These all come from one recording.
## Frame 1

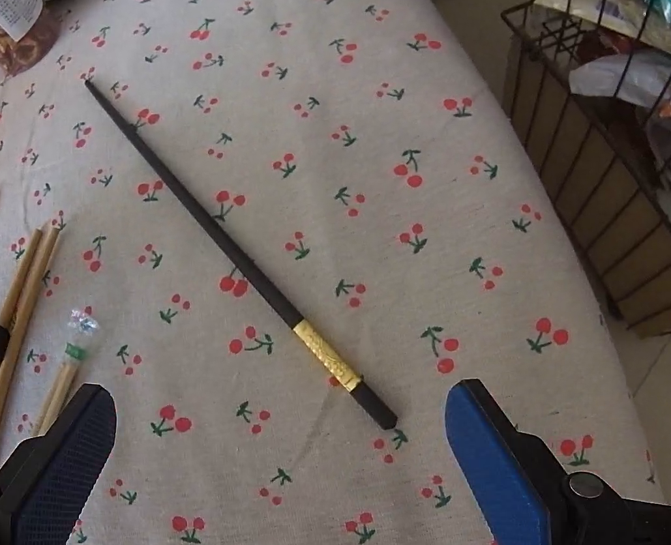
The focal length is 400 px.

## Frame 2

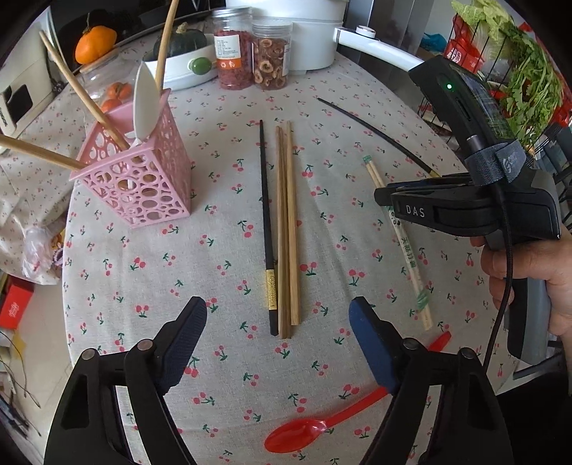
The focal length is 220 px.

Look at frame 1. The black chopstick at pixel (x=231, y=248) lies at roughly 20 centimetres from the camera.
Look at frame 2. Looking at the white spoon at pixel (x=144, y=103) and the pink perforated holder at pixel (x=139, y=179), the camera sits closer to the white spoon.
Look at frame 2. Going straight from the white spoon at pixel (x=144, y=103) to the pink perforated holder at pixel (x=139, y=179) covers 6 centimetres.
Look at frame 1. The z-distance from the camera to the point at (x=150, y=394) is 19 centimetres.
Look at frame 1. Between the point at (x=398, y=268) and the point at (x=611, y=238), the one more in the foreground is the point at (x=398, y=268).
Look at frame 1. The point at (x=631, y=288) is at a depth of 38 centimetres.
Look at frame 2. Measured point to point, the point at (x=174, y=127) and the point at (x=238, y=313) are 17 centimetres apart.
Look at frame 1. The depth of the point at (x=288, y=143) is 21 centimetres.
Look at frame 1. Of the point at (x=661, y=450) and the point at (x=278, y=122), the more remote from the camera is the point at (x=661, y=450).
